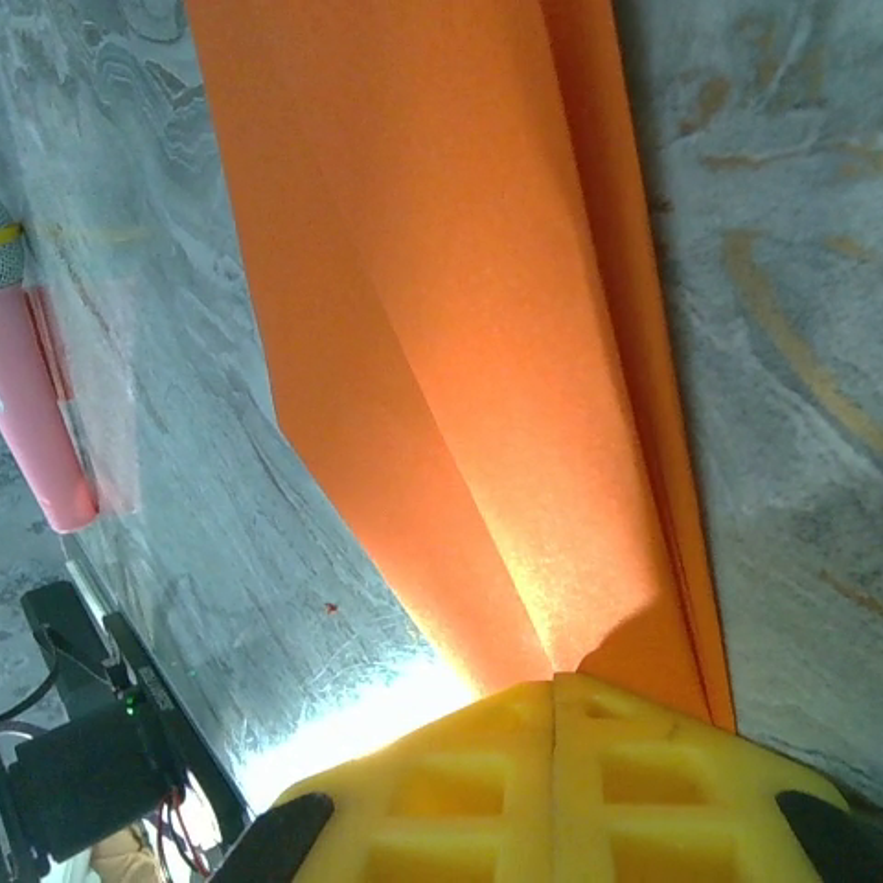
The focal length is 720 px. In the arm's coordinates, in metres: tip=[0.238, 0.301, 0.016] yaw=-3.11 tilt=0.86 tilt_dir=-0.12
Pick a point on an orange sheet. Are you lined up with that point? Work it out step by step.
Orange sheet: at (427, 155)
Where the gripper would land if lowered straight down: (571, 704)
Offset right in the picture ≈ -0.013 m
Offset up in the picture ≈ 0.068 m
Picture right, in the arm's axes = (cos(yaw), sin(yaw)) = (cos(-3.11), sin(-3.11)) = (-1.000, -0.032)
Picture up, in the arm's axes = (-sin(yaw), cos(yaw)) = (0.032, -1.000)
Move = offset right * picture right + offset up * picture up = -0.013 * (-1.000, -0.032) + 0.068 * (0.032, -1.000) = (0.015, -0.068) m
New position = tip + move = (0.238, 0.301) + (0.015, -0.068) = (0.253, 0.233) m
Length of the move = sqrt(0.015^2 + (-0.068)^2) = 0.070 m
Lined up (within 0.02 m)? 0.070 >= 0.02, so no
